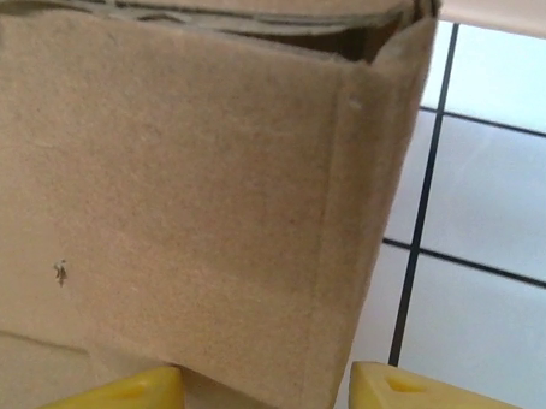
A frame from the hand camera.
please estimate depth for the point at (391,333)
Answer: That's 8 inches.
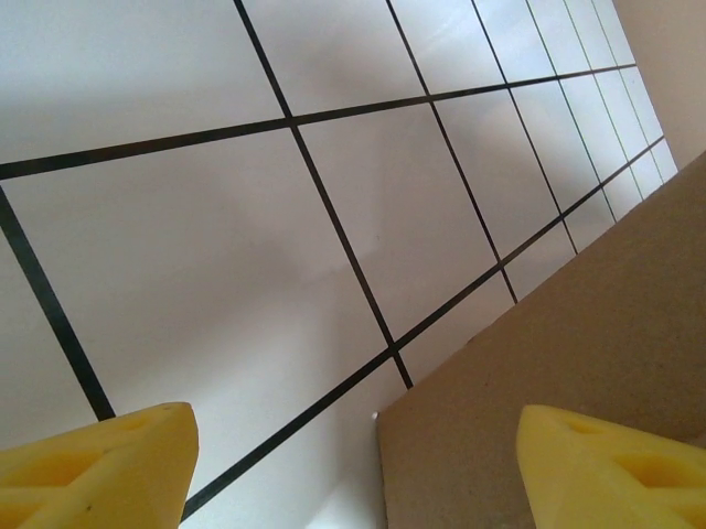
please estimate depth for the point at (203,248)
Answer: That's 5 inches.
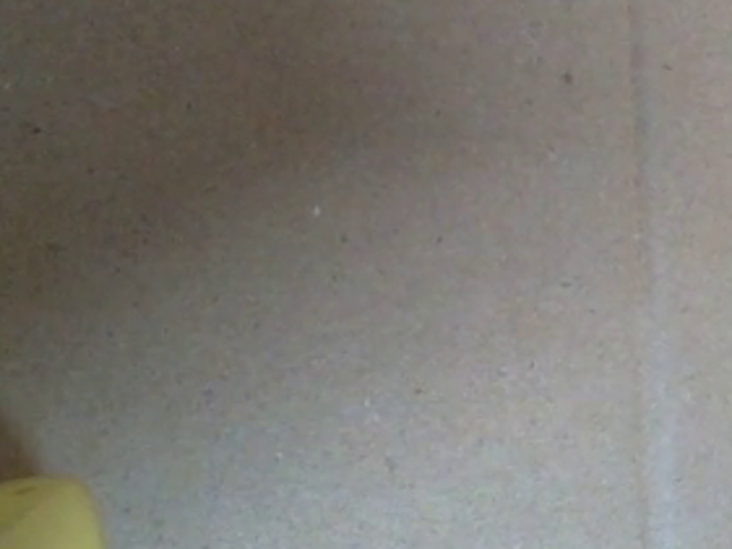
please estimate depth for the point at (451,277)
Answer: That's 5 inches.
